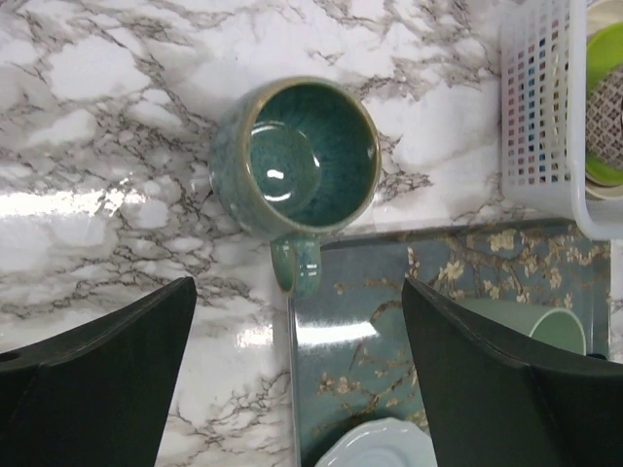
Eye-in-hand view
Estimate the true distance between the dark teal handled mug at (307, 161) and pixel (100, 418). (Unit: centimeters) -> The distance is about 24.0 centimeters.
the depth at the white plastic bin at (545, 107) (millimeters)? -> I'd say 344 millimeters.
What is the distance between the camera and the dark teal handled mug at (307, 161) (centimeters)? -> Roughly 29.9 centimeters.
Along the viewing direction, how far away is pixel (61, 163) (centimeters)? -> It's about 24.1 centimeters away.
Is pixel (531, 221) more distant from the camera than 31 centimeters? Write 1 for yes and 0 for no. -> 1
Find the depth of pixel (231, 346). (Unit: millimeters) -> The depth is 294 millimeters.
